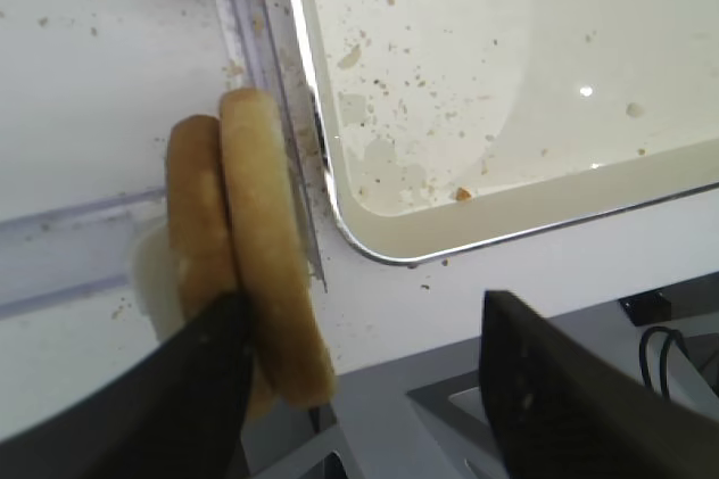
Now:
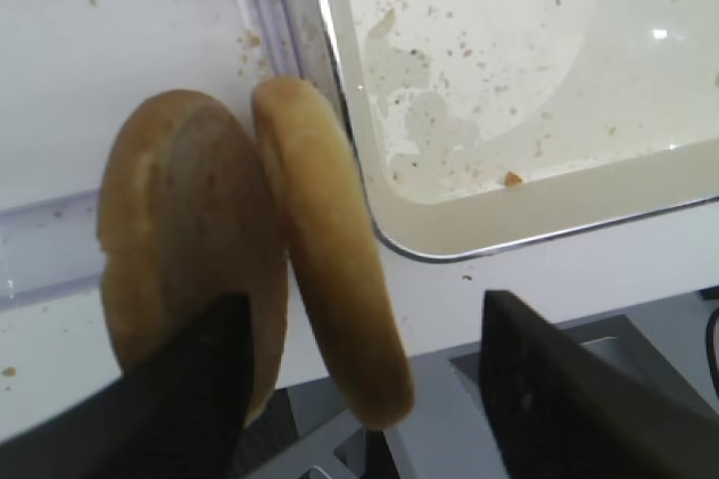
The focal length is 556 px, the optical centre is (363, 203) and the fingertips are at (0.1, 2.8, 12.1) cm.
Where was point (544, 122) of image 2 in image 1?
[487, 143]
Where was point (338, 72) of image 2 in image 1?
[315, 101]
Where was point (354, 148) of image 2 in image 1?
[326, 163]
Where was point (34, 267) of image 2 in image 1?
[19, 280]
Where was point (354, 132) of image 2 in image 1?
[327, 151]
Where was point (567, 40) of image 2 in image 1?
[504, 74]
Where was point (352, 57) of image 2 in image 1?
[324, 85]
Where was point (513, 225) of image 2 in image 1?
[464, 233]
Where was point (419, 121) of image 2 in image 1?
[381, 142]
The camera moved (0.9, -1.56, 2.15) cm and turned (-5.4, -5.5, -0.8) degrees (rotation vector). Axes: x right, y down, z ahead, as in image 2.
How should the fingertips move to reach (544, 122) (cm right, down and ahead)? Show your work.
Match in image 1: (487, 143)
Lens distortion: small
With the camera's turn undone = (487, 143) rotated by (5.4, 5.5, 0.8) degrees = (548, 89)
Shift in y = 89 - 122 = -33 px
Pixels from centre = 89 - 203 = -114 px
Depth = (focal length * move down - pixels from centre * move ahead) / shift = (556 * (-1.56) - (-114) * 2.15) / (-33) = (-867.36 - (-245.1)) / (-33) = -622.26 / (-33) = 18.9 cm
Right of the camera = (x - centre x) * depth / focal length = (544 - 363) * 18.9 / 556 = 6.2 cm
Down from the camera = (y - centre y) * depth / focal length = (122 - 203) * 18.9 / 556 = -2.8 cm
Offset = (right, down, depth) - fingertips = (6.2, -2.8, 18.9) - (0.1, 2.8, 12.1) = (6.1, -5.6, 6.8) cm
Between the fingers? no
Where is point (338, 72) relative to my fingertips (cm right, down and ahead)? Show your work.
Match in image 1: (315, 101)
Lens distortion: small
With the camera's turn undone = (315, 101) rotated by (5.4, 5.5, 0.8) degrees = (370, 46)
Shift in x = 370 - 338 = 32 px
Pixels from centre = 370 - 363 = 7 px
Depth = (focal length * move right - pixels from centre * move ahead) / shift = (556 * 0.9 - 7 * 2.15) / 32 = (500.4 - 15.05) / 32 = 485.35 / 32 = 15.2 cm
Right of the camera = (x - centre x) * depth / focal length = (338 - 363) * 15.2 / 556 = -0.7 cm
Down from the camera = (y - centre y) * depth / focal length = (72 - 203) * 15.2 / 556 = -3.6 cm
Offset = (right, down, depth) - fingertips = (-0.7, -3.6, 15.2) - (0.1, 2.8, 12.1) = (-0.8, -6.4, 3.1) cm
Between the fingers? no
